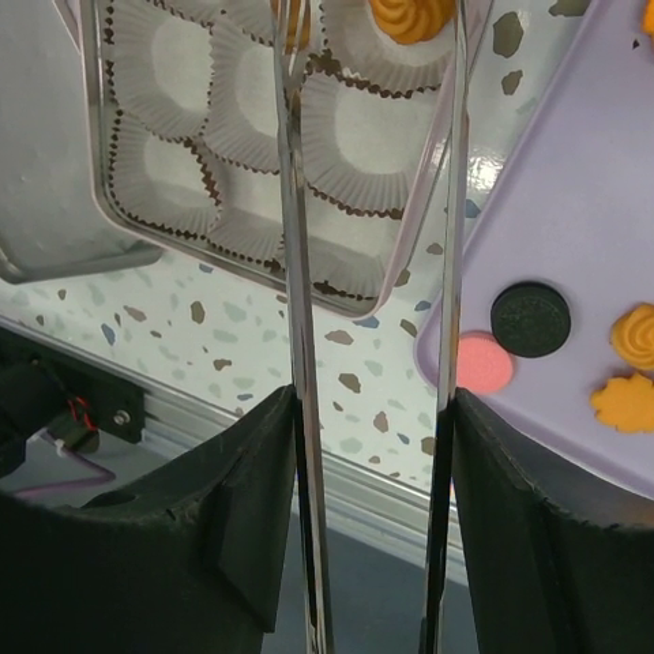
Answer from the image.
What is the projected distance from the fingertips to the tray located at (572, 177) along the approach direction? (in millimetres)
156 mm.
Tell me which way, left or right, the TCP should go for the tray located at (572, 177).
Right.
